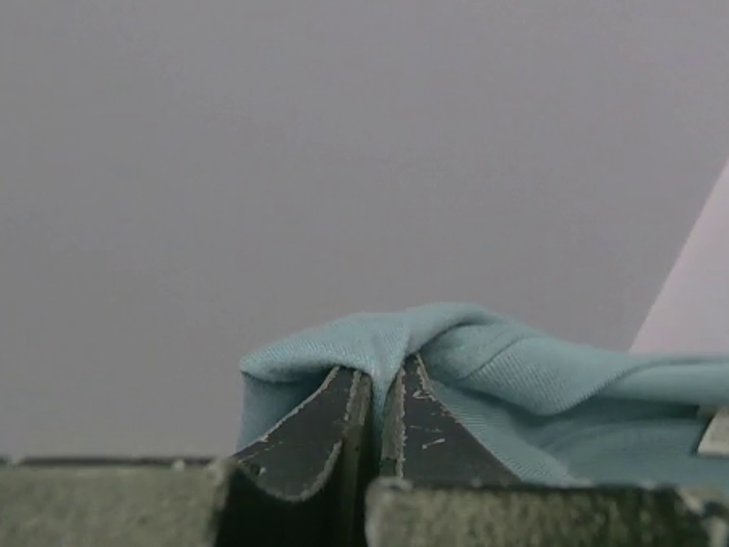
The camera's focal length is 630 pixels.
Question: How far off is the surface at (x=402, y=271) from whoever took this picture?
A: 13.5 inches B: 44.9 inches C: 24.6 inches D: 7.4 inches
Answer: C

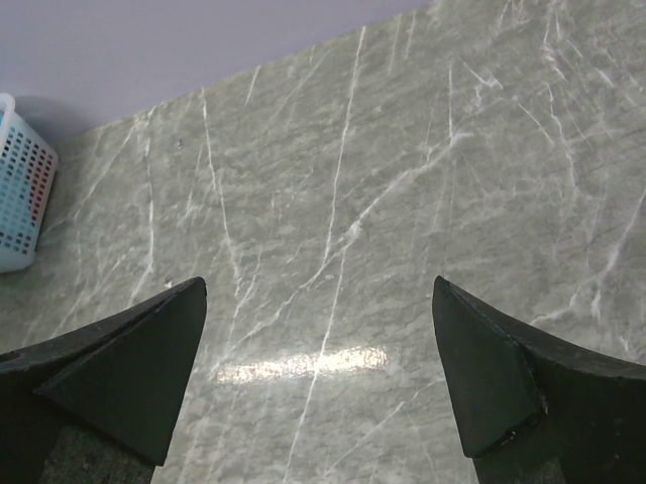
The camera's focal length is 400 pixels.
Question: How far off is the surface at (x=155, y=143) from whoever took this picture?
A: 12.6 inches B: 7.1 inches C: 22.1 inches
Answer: C

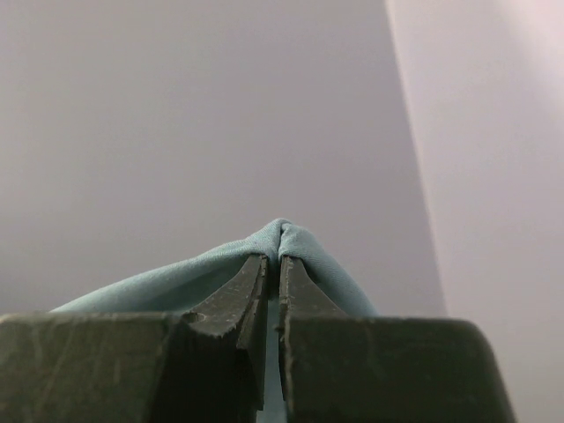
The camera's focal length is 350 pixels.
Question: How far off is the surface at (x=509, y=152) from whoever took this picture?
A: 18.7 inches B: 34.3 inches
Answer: A

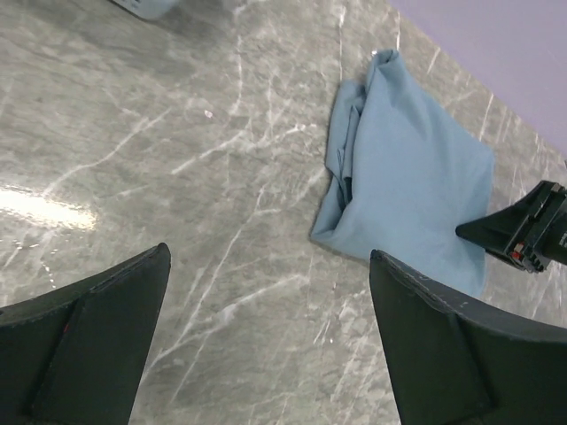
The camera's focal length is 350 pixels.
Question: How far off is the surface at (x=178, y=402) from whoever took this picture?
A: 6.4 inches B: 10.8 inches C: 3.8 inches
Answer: B

